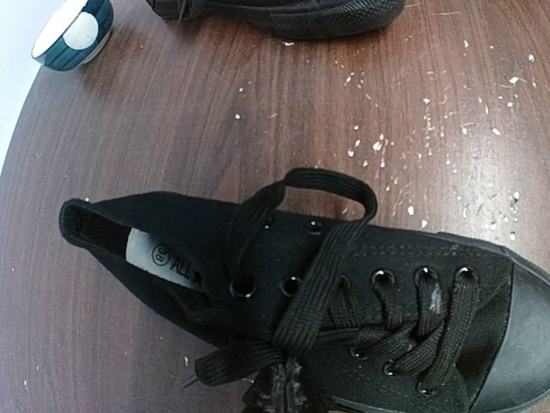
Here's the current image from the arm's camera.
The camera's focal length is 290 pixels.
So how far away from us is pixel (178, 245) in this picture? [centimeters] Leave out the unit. 11
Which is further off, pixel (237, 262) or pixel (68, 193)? pixel (68, 193)
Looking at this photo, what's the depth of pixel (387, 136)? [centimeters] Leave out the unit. 15
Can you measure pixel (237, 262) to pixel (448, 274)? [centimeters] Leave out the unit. 8
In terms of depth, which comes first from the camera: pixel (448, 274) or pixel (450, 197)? pixel (448, 274)
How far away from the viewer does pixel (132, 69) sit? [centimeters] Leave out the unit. 23
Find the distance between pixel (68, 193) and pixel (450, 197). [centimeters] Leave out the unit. 31
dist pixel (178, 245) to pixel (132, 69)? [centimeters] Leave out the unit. 22
